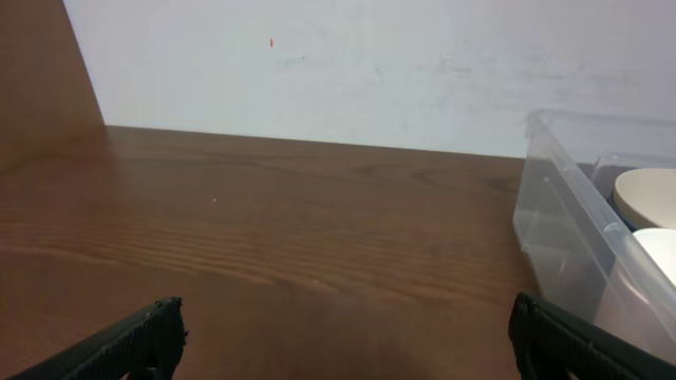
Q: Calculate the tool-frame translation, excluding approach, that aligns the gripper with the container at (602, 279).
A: right by 0.160 meters; down by 0.067 meters
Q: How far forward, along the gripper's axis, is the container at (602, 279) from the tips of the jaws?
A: approximately 0.091 meters
